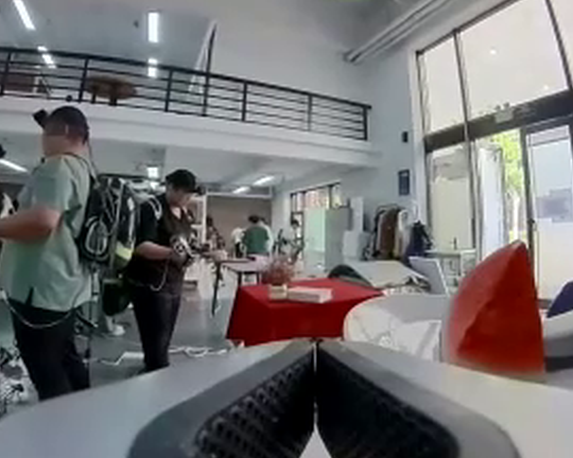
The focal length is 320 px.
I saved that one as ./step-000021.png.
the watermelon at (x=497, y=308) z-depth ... 14cm
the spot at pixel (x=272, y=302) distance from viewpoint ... 170cm
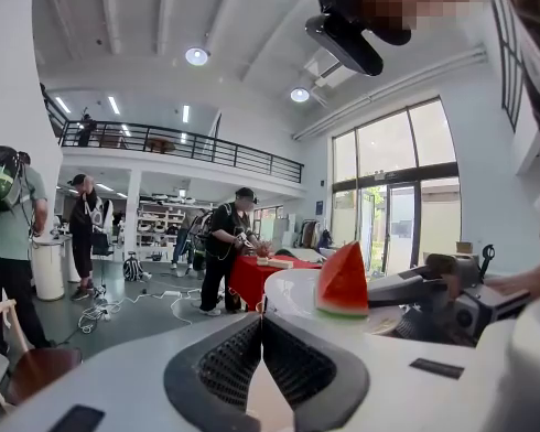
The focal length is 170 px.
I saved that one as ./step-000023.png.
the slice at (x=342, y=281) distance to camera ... 15cm
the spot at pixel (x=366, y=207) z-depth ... 445cm
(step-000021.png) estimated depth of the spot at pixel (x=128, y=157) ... 499cm
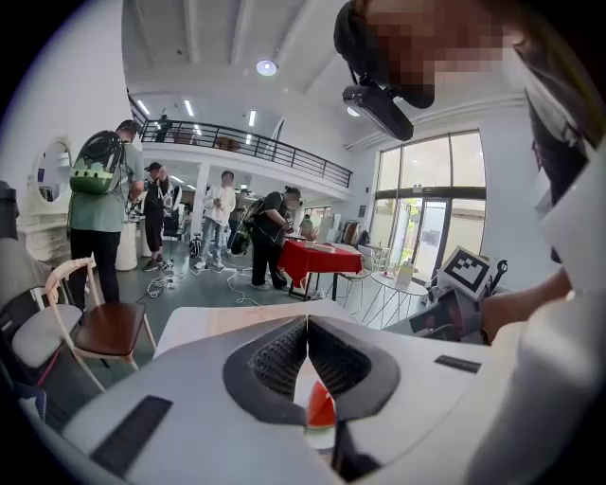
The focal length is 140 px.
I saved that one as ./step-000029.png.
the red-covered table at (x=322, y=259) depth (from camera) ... 139cm
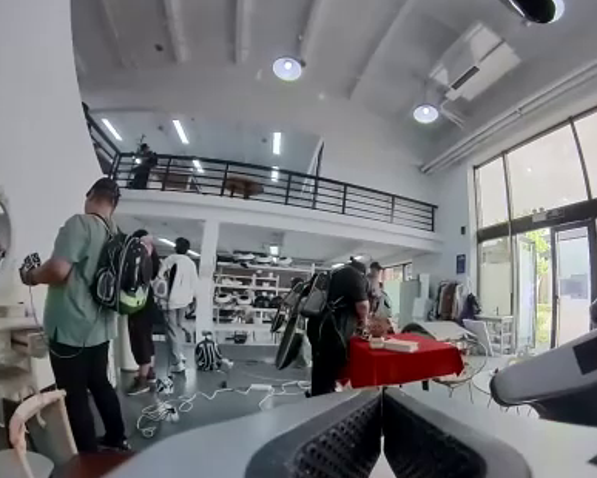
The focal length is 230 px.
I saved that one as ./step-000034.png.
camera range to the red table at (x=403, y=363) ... 124cm
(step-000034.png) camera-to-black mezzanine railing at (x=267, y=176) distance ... 528cm
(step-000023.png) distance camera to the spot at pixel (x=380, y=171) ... 405cm
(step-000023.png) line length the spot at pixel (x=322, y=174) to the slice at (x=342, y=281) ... 553cm
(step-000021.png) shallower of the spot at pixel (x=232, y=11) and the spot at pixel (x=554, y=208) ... The spot at pixel (x=554, y=208)
